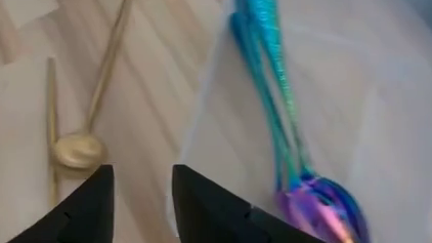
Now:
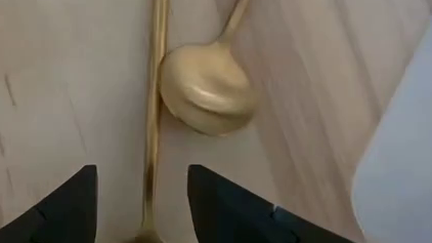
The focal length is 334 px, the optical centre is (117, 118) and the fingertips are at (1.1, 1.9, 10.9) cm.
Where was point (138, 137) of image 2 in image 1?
[46, 192]
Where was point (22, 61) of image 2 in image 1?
out of view
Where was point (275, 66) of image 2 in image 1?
[118, 137]
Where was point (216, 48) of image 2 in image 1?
[83, 133]
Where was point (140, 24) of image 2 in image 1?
[42, 129]
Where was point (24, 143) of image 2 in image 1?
out of view
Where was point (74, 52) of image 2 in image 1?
[11, 148]
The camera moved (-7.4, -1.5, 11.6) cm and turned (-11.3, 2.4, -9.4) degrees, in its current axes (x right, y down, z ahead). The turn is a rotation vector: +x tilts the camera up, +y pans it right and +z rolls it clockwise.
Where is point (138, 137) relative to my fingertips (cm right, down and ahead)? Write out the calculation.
Same point in image 1: (46, 192)
Lens distortion: small
With the camera's turn undone = (46, 192) rotated by (11.3, -2.4, 9.4) degrees = (27, 112)
Shift in x = 27 − 138 = -111 px
Pixels from centre = 27 − 117 = -90 px
Depth = (focal length × move right − pixels from centre × move ahead) ÷ shift = (334 × (-7.4) − (-90) × 11.6) ÷ (-111) = (-2471.6 − (-1044)) ÷ (-111) = -1427.6 ÷ (-111) = 12.9 cm
Right of the camera = (x − centre x) × depth ÷ focal length = (138 − 117) × 12.9 ÷ 334 = 0.8 cm
Down from the camera = (y − centre y) × depth ÷ focal length = (137 − 118) × 12.9 ÷ 334 = 0.7 cm
Offset = (right, down, depth) − fingertips = (0.8, 0.7, 12.9) − (1.1, 1.9, 10.9) = (-0.3, -1.2, 2.0) cm
Would the fingertips close on that exact spot? no
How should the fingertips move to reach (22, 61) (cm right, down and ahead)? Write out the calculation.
Same point in image 1: out of view, so can't triangulate
Estimated depth ≈ 13.8 cm
Right of the camera = (x − centre x) × depth ÷ focal length = (22 − 117) × 13.8 ÷ 334 = -3.9 cm
Down from the camera = (y − centre y) × depth ÷ focal length = (61 − 118) × 13.8 ÷ 334 = -2.4 cm
Offset = (right, down, depth) − fingertips = (-3.9, -2.4, 13.8) − (1.1, 1.9, 10.9) = (-5.0, -4.3, 2.9) cm
Would the fingertips close on that exact spot? no
